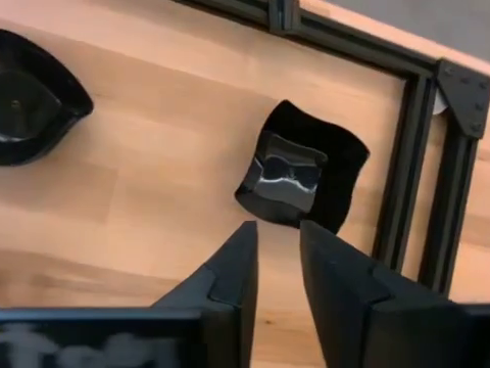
The distance from the camera to the rounded plate at (6, 107) is 22cm.
The wavy-edged plate at (302, 179) is at a depth of 29cm.
Centering the tool tip on the rounded plate at (6, 107) calls for a sideways translation of 18cm to the left.
The off-center distance of the wavy-edged plate at (302, 179) from the gripper centerline is 3cm to the right.
In the gripper's camera frame, the direction toward the rounded plate at (6, 107) is up.
